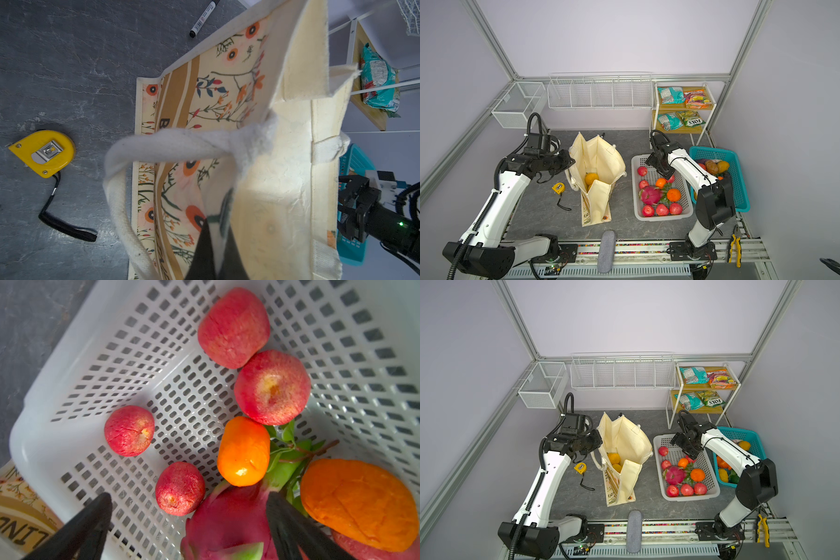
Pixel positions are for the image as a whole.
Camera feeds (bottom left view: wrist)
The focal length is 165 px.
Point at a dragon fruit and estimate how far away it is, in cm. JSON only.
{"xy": [226, 515], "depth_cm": 15.6}
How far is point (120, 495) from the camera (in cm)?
18.2
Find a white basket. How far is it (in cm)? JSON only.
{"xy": [40, 418], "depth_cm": 12.9}
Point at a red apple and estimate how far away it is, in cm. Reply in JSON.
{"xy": [180, 487], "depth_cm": 17.8}
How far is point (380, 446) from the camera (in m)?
0.124
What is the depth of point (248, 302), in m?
0.114
